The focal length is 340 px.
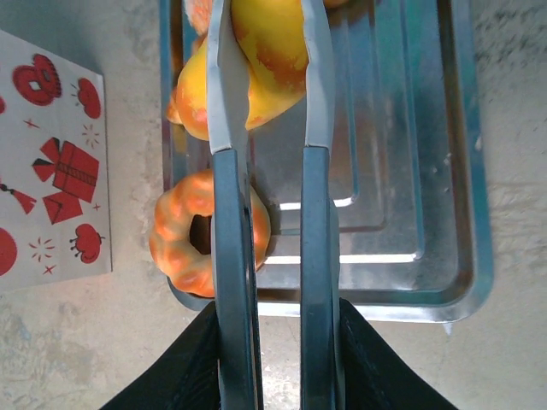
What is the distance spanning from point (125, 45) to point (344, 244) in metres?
0.302

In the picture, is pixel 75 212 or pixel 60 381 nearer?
pixel 75 212

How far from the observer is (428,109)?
246 millimetres

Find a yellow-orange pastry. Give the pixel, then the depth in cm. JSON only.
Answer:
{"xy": [265, 43], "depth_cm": 12.9}

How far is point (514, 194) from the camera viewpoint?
0.226 meters

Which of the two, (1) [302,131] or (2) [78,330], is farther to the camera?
(2) [78,330]

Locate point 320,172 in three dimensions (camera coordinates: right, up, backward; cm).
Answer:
(1.2, 0.8, -8.7)

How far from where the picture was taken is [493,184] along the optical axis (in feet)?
0.758

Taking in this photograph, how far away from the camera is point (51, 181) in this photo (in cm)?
28.6

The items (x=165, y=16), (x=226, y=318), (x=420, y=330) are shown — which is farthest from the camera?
(x=165, y=16)

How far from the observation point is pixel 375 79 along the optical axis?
26.0cm

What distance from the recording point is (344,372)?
8.1cm

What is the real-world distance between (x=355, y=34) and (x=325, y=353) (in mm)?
260

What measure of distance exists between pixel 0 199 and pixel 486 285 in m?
0.354

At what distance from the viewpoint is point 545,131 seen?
22.2 centimetres

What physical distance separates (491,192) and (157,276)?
289 mm

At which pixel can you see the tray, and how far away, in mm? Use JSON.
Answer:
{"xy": [427, 213], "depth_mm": 244}

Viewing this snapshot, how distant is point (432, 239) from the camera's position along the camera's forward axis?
24.2 cm

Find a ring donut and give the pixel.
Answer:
(180, 231)

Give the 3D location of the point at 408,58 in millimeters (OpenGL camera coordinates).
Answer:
(102, 110, -252)
